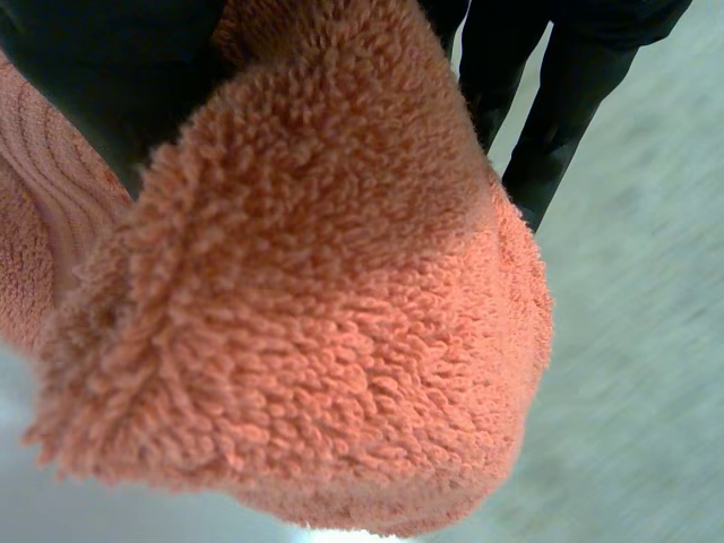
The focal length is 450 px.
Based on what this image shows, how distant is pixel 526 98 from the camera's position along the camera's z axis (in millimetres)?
529

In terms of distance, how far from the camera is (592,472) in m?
0.442

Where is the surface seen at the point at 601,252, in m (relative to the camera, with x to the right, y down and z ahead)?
(0.261, -0.016, 0.476)

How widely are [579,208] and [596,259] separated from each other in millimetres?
60

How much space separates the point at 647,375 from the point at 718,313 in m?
0.090

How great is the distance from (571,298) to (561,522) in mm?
227

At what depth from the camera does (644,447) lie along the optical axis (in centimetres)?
43.3

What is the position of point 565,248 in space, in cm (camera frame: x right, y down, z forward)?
(22.7, -2.1, 48.8)

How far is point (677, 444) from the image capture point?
426 mm

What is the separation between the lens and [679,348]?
43.9 centimetres

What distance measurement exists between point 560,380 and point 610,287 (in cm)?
11.1

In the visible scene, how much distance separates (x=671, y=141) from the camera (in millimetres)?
476

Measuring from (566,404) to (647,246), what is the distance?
0.613 feet

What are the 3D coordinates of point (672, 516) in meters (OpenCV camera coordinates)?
(0.297, 0.235, 0.417)

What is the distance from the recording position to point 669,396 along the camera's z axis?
1.426 feet

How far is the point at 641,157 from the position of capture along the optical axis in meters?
0.481

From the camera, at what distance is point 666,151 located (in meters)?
0.475

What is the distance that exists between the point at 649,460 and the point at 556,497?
0.096m
